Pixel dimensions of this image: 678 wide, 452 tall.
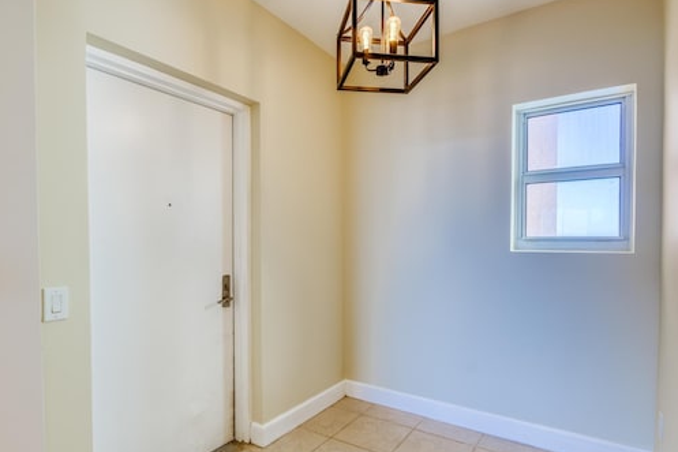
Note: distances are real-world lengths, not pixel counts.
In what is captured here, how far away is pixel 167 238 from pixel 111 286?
0.37 m

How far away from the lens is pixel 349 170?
314 cm

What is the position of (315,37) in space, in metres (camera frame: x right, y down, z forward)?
(-0.18, -1.40, 2.79)

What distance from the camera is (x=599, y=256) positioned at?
2.21 m

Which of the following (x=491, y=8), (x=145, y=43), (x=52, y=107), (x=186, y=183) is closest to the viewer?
(x=52, y=107)

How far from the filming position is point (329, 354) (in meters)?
2.96

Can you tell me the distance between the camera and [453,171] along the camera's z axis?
2.68 m

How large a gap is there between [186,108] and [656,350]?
297cm

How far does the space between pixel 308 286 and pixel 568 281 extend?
171 centimetres

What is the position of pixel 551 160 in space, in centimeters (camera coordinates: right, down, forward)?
(139, -42, 247)

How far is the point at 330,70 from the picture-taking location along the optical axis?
3.03m

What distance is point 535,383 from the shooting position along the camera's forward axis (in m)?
2.37

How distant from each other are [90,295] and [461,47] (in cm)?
277

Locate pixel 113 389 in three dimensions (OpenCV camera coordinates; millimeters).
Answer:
(-1118, 812, 1719)

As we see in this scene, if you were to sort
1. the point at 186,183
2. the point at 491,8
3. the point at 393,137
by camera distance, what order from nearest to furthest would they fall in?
the point at 186,183, the point at 491,8, the point at 393,137

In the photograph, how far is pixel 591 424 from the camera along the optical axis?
2.20 m

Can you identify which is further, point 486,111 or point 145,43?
point 486,111

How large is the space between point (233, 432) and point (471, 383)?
5.51ft

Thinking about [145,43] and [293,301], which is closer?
[145,43]

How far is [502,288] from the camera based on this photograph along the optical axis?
2491 millimetres

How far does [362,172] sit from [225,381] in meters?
1.89

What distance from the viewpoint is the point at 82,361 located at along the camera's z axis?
1477 millimetres

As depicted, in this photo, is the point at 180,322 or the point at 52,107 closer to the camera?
the point at 52,107
